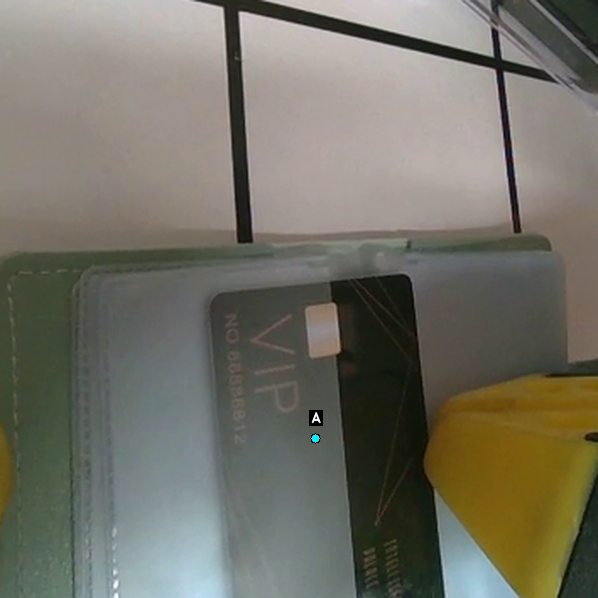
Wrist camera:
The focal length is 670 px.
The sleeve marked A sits 2 in from the gripper's fingertips.
